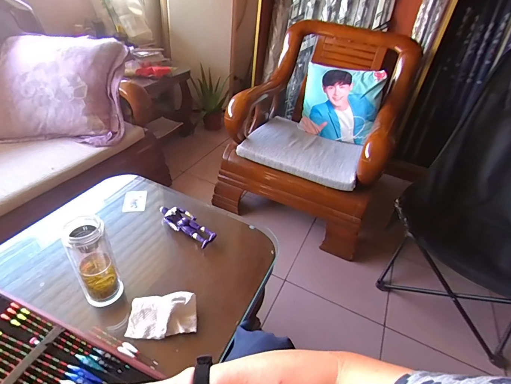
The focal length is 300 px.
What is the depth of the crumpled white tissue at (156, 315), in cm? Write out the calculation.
Opposite edges: (127, 322), (196, 312)
Actual size ≈ 13.5 cm
Apparent size = √((196 − 127)² + (322 − 312)²) = 70 px
Distance = focal length × actual size / apparent size = 300 × 13.5 / 70 = 57.9 cm
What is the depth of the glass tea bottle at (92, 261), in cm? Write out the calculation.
Opposite edges: (77, 216), (106, 306)
Actual size ≈ 17.9 cm
Apparent size = √((106 − 77)² + (306 − 216)²) = 95 px
Distance = focal length × actual size / apparent size = 300 × 17.9 / 95 = 56.5 cm
